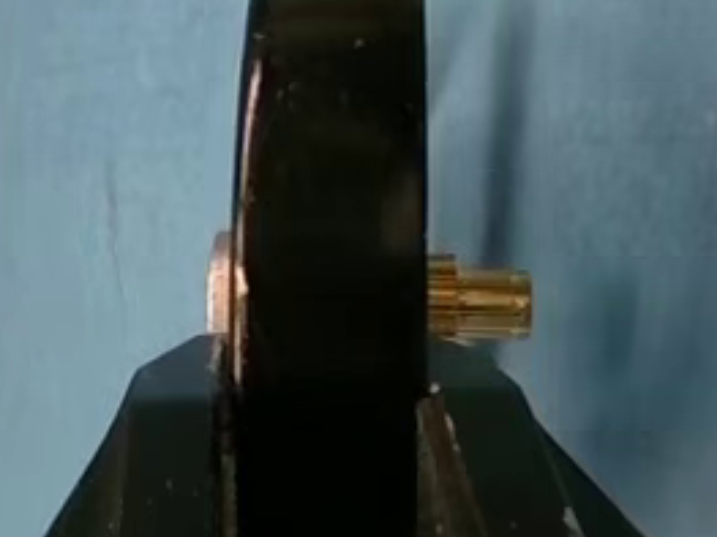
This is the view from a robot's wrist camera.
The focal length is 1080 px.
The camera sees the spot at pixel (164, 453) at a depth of 74 mm.
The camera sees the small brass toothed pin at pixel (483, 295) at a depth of 117 mm.
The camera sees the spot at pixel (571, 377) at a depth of 145 mm.
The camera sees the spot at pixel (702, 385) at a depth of 132 mm.
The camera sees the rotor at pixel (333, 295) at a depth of 80 mm.
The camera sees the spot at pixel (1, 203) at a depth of 315 mm.
